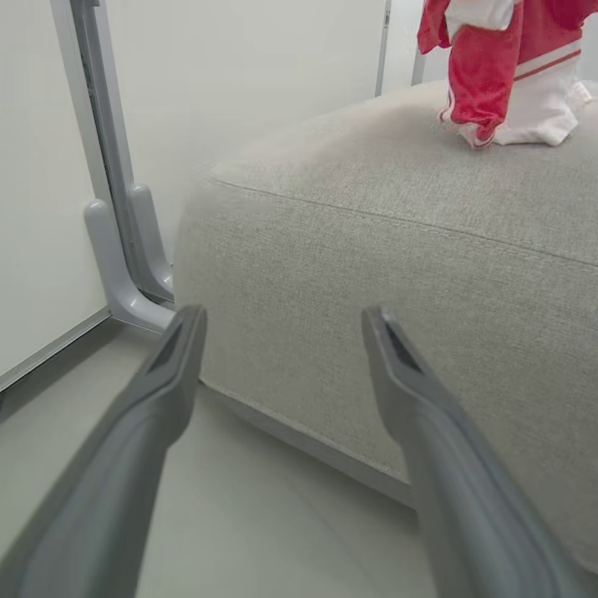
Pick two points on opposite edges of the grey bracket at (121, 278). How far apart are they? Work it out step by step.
Actual size ≈ 18.8 cm
Endpoints: (84, 216), (152, 330)
Size in pixels = √((152 − 84)² + (330 − 216)²) = 133 px
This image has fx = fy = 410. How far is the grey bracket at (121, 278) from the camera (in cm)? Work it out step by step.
Depth = focal length × actual size ÷ size in pixels = 410 × 18.8 ÷ 133 = 58.0 cm
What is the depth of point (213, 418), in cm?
55.4
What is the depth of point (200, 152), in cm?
71.9
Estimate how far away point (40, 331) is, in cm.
53.4
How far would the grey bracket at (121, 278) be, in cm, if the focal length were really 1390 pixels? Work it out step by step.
Depth = focal length × actual size ÷ size in pixels = 1390 × 18.8 ÷ 133 = 196.5 cm
